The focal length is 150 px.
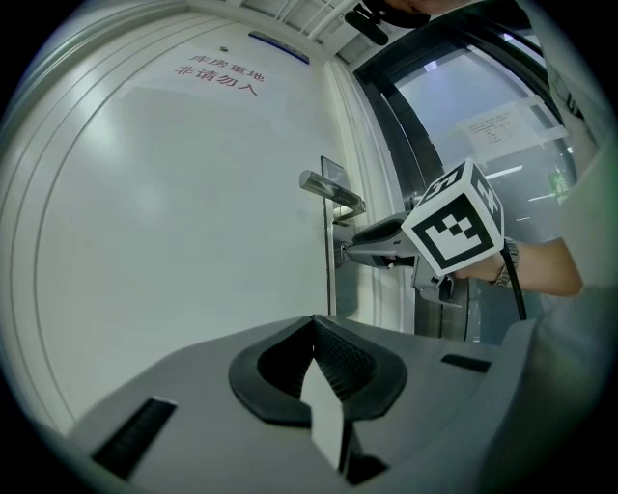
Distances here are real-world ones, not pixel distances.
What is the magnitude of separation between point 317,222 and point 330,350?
0.652 feet

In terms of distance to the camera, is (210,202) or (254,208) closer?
(210,202)

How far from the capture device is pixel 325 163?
287mm

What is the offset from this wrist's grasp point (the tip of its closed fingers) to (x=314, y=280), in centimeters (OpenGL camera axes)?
(-0.1, 0.1, -11.6)

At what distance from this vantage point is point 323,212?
0.262 metres

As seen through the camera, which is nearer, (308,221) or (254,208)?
(254,208)

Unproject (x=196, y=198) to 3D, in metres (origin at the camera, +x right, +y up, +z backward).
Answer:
(-0.134, 0.058, -0.143)

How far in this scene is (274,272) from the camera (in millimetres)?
190

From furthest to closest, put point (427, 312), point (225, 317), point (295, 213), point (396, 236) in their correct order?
point (427, 312) → point (295, 213) → point (396, 236) → point (225, 317)

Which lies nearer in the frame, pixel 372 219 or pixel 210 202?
pixel 210 202

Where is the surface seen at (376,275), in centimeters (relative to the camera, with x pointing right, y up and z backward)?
(13.4, -5.8, -27.9)

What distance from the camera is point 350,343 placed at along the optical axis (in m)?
0.071

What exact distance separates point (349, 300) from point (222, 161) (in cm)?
30.3

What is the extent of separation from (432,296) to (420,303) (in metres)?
0.361

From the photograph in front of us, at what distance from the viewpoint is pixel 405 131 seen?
0.555 meters

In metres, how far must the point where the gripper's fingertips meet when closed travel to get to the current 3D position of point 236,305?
0.105

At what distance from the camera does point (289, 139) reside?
242 millimetres

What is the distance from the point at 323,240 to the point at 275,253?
0.093 meters

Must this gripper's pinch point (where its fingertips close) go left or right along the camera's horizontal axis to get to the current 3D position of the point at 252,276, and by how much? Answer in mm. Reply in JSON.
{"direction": "left", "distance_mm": 79}

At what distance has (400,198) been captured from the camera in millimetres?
437

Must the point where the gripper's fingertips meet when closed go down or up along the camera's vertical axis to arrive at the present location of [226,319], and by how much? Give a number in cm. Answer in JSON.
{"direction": "down", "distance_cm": 3.0}

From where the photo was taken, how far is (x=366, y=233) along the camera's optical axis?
239mm

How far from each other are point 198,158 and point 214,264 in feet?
0.463

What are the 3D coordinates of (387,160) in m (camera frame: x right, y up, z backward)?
(0.267, 0.298, -0.424)

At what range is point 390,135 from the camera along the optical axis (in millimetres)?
540

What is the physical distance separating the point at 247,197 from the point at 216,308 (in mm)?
144

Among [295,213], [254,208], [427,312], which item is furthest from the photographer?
[427,312]
